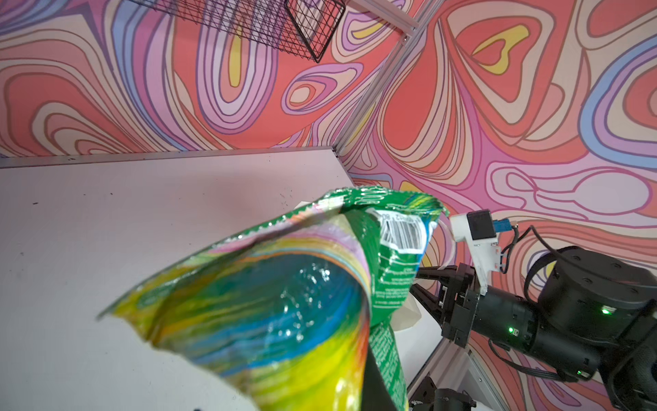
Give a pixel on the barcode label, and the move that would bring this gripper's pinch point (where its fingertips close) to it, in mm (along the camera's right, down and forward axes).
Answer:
(401, 235), offset (32, -37, 6)

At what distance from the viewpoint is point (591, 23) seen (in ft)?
1.432

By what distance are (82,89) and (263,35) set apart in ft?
1.140

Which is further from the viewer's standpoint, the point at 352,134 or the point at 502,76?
the point at 352,134

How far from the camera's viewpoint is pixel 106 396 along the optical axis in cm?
32.4

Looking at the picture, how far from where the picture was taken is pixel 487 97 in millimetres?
574

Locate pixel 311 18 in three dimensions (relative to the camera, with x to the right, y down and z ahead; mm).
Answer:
(-45, -393, 527)

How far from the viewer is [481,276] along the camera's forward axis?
28.0cm

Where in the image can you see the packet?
(284, 302)

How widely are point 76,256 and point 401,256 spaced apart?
54.5 centimetres

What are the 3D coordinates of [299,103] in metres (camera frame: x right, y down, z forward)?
(-0.096, -0.279, 0.703)

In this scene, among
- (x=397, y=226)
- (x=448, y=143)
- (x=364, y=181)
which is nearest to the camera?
(x=397, y=226)

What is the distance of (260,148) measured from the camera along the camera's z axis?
75.6 centimetres

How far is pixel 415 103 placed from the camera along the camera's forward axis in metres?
0.713

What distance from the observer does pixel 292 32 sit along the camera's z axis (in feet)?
1.739

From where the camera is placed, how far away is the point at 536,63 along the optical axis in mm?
500

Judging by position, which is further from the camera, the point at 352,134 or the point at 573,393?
the point at 352,134

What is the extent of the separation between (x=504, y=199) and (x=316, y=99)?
1.928ft

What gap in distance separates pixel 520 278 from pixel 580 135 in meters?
0.332
